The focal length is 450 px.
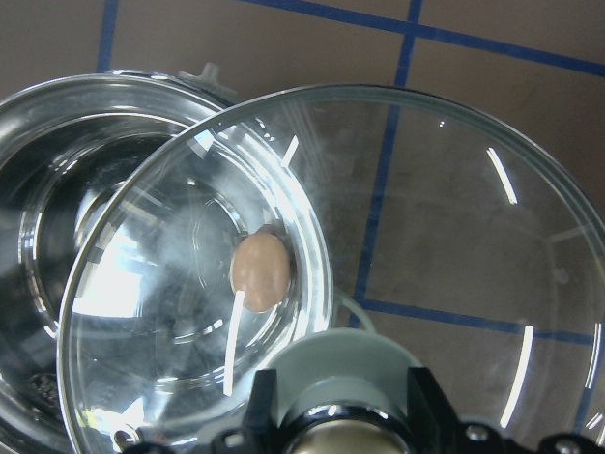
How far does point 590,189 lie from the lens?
1.308ft

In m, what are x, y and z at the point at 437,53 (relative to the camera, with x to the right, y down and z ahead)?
(0.114, -0.147, 0.376)

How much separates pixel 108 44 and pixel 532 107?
0.361 meters

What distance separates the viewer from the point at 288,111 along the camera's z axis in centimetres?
20.7

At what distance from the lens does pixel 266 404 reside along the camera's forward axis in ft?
0.425

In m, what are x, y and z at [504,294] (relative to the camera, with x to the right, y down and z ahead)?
(0.179, 0.060, 0.394)

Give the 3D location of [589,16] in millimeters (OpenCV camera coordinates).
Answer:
(247, -182, 377)

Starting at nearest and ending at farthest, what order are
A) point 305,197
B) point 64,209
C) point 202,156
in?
point 202,156 < point 305,197 < point 64,209

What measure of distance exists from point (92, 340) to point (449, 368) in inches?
12.72

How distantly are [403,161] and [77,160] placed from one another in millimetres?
243

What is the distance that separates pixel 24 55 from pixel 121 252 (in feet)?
0.831

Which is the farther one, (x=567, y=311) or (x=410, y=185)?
(x=567, y=311)

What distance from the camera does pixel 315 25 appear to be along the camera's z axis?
0.368 meters

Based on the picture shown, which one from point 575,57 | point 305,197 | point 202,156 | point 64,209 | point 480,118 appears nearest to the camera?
point 480,118

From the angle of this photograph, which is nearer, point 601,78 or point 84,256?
point 84,256

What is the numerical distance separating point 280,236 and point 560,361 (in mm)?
325

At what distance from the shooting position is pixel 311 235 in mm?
256

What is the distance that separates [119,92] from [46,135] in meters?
0.066

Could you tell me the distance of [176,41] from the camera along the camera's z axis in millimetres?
365

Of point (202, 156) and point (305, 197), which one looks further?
point (305, 197)

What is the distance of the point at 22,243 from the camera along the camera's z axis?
340 millimetres

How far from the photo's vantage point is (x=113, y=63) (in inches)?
14.39

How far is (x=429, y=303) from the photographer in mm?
405
